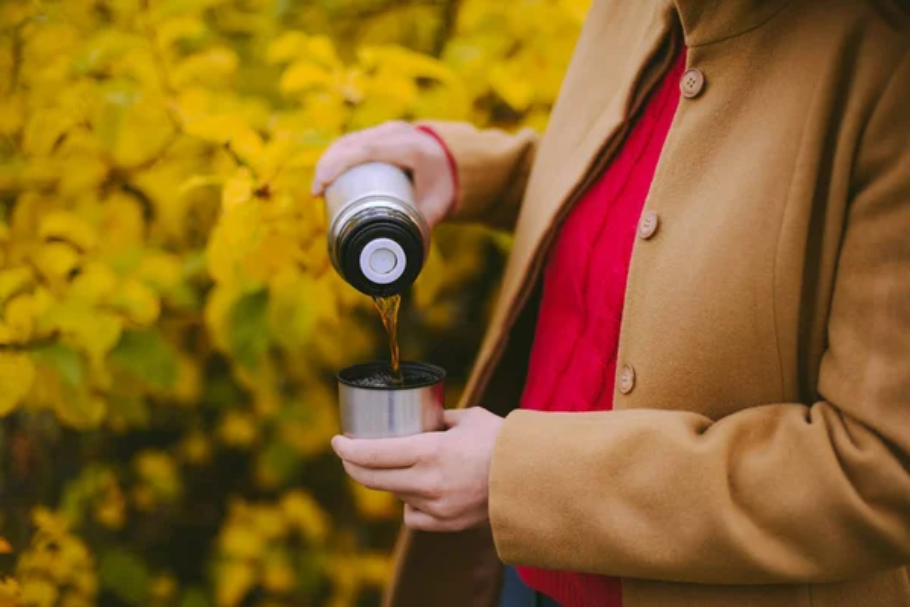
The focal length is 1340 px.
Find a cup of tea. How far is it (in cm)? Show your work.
Pixel: (390, 399)
Opposite edges: (340, 404), (443, 396)
Size in the image = sqrt((443 - 340)^2 + (404 - 396)^2) = 103 px
Actual size: about 6.9 cm
Distance from the camera = focal length * actual size / size in the image = 1340 * 6.9 / 103 = 89.8 cm
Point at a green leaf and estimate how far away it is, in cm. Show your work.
Pixel: (249, 328)
Opposite edges: (247, 367), (254, 292)
Size in the image = sqrt((254 - 247)^2 + (367 - 292)^2) = 75 px
Actual size: about 6.6 cm
Distance from the camera = focal length * actual size / size in the image = 1340 * 6.6 / 75 = 117.9 cm
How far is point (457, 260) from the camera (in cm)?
131.1
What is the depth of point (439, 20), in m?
1.35
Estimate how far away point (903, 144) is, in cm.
80.4
